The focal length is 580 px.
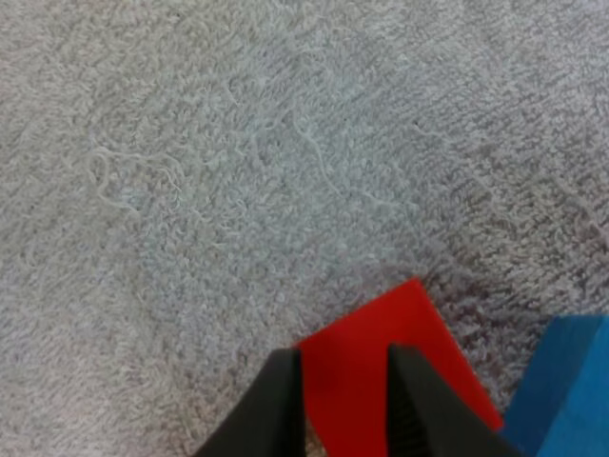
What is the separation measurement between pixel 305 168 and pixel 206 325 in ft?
0.18

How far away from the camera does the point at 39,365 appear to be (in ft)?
0.59

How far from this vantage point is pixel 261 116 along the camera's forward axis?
18.1 centimetres

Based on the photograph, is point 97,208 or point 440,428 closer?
point 440,428

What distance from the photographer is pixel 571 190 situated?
169 mm

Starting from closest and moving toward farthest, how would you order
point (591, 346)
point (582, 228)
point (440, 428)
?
1. point (440, 428)
2. point (591, 346)
3. point (582, 228)

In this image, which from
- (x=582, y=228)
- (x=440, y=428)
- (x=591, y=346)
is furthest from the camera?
(x=582, y=228)

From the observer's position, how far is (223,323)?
0.574 ft

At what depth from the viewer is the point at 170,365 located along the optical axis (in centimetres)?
17.5

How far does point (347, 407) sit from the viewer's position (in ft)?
0.44

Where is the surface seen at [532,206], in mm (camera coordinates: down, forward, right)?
(-9, 170, 64)

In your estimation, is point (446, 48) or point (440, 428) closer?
point (440, 428)

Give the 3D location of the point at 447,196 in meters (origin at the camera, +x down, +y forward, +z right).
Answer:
(-0.012, 0.172, 0.040)

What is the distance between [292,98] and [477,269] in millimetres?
77

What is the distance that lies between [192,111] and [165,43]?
25 mm

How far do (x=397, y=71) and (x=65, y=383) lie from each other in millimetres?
139

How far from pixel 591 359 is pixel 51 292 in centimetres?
15.2

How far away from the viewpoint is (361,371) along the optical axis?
0.444 ft

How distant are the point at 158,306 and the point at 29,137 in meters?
0.07

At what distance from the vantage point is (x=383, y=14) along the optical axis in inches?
7.16

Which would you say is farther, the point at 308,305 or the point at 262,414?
the point at 308,305

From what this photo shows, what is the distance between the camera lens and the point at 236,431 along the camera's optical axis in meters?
0.08

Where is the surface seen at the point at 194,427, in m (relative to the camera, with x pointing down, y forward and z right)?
(0.056, 0.172, -0.035)
